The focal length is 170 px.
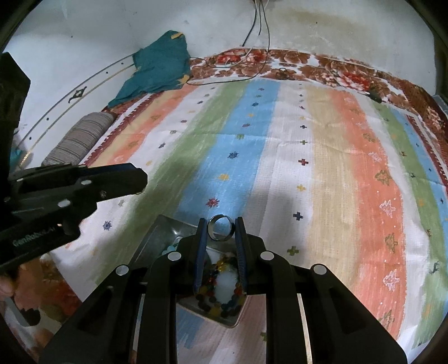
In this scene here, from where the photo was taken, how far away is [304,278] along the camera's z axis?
0.215 feet

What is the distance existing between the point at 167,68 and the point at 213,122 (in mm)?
603

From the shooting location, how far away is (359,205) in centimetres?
22.8

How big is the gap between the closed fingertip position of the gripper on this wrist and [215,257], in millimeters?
118

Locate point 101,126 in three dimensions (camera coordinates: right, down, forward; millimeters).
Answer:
(-520, -245, 574)

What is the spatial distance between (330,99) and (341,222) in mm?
446

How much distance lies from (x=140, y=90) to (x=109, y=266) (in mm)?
847

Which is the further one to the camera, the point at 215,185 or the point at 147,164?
the point at 147,164

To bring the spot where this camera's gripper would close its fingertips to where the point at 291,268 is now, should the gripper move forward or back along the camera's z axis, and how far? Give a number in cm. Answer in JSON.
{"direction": "back", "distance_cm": 5.8}

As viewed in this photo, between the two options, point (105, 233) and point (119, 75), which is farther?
point (119, 75)

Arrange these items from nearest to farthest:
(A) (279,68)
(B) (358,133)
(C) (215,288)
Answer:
(C) (215,288) < (B) (358,133) < (A) (279,68)

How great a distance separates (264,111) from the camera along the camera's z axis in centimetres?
44.3

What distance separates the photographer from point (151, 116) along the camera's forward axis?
1.808 ft

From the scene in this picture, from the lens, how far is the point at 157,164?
0.371 meters

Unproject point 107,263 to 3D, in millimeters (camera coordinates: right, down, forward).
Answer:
(-206, 142, 229)

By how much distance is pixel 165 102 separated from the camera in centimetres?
61.4

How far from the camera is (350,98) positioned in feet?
1.467

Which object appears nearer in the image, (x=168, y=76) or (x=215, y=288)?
(x=215, y=288)

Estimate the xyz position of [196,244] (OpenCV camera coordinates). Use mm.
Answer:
(-14, 33, 88)

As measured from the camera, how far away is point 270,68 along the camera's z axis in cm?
66.6

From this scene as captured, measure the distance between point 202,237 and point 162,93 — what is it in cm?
81.1

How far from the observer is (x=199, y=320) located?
165 mm

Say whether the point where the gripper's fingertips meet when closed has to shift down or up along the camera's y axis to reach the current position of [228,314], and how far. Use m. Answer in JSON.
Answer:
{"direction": "down", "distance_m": 0.127}

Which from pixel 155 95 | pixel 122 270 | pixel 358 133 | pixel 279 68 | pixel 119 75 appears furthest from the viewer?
pixel 119 75

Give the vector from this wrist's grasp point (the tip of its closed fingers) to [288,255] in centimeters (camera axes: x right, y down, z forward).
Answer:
(8.7, 6.1, 7.6)

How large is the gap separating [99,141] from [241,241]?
2.332 ft

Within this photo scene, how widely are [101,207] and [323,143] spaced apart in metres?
0.512
